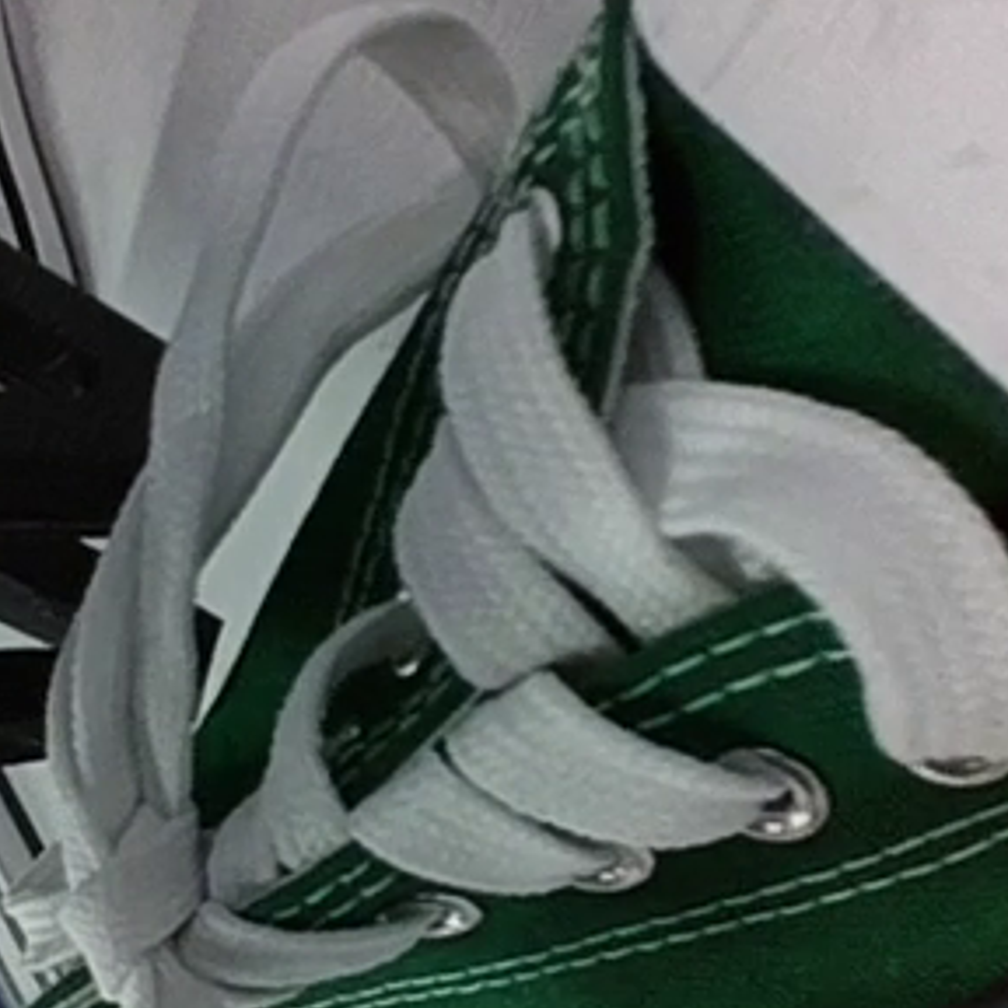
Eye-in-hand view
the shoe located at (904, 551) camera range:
6 cm
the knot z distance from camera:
10 cm
